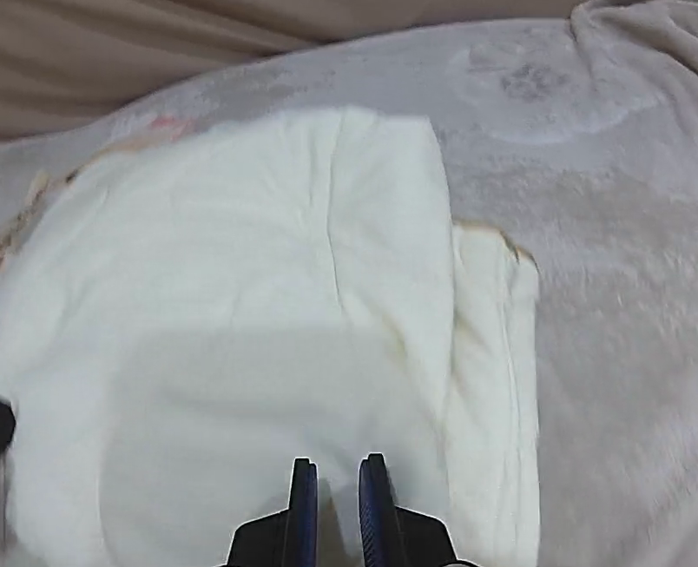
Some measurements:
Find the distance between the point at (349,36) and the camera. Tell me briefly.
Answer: 22.7 in, roughly.
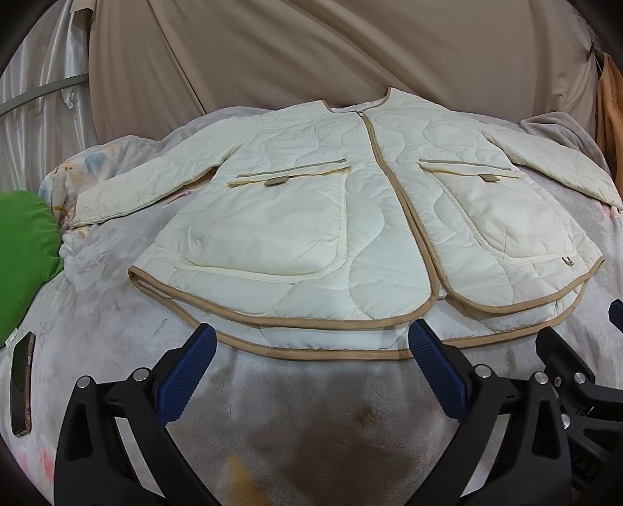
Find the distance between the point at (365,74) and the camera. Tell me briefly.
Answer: 18.5 in, roughly.
